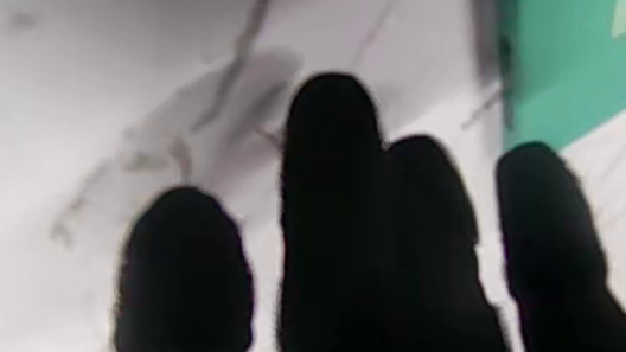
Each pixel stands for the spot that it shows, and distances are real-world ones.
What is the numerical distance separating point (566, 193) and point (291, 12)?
0.175 ft

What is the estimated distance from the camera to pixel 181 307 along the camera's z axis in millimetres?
86

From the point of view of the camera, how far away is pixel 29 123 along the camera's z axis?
9.5 cm

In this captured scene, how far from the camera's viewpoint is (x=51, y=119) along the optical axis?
0.316ft

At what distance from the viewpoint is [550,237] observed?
10.0cm

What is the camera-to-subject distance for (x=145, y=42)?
97mm

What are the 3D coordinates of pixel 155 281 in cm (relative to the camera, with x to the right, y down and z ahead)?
(-2.0, 1.4, 8.7)

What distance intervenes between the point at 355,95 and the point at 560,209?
0.039m

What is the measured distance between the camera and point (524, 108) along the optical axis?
15.5 centimetres

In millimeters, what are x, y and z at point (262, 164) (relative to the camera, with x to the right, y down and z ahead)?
(-9, -2, 125)

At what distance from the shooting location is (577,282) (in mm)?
96

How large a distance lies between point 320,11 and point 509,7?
0.143 ft

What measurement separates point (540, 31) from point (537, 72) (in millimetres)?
14

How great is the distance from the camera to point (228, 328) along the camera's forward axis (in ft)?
0.283

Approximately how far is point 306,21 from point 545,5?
0.055 metres

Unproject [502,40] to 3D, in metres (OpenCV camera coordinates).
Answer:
(0.041, -0.029, 0.138)

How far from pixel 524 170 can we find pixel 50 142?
7.3 centimetres

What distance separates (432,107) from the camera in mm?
143
